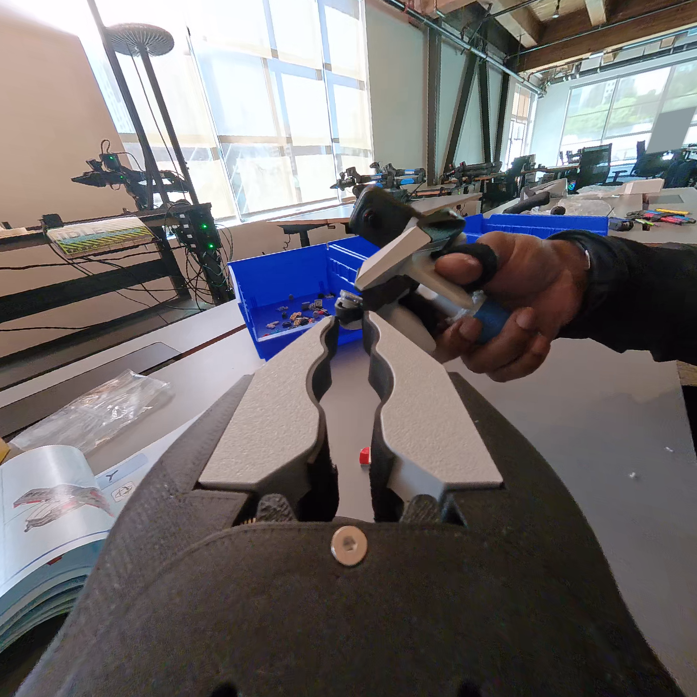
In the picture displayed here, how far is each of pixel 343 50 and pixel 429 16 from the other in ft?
5.49

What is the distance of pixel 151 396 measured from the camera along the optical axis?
377 millimetres

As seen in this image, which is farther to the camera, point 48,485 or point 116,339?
point 116,339

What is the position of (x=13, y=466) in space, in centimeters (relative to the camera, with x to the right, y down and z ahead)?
(-25.5, 9.0, 22.3)

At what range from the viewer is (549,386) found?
12.43 inches

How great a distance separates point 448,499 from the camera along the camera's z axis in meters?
0.06

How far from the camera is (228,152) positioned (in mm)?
2659

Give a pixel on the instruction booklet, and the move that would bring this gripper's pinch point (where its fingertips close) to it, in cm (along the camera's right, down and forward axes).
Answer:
(52, 505), offset (-19.3, 11.8, 3.8)

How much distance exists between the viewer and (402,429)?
7.6cm

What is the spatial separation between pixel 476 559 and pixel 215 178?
3.24 meters

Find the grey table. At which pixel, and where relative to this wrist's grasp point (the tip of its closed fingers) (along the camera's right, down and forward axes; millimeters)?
(565,415), offset (207, 80, 126)

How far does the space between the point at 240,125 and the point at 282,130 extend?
0.50 meters

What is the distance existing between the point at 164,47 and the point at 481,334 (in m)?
2.88

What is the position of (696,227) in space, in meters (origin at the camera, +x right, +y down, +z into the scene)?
(0.935, -0.327, 0.786)

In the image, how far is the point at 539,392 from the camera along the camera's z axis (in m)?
0.31

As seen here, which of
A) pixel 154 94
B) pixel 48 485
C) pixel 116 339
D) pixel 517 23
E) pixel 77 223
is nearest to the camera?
pixel 48 485

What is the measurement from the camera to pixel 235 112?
262.8 cm

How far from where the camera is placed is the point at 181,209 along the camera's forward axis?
1276 millimetres
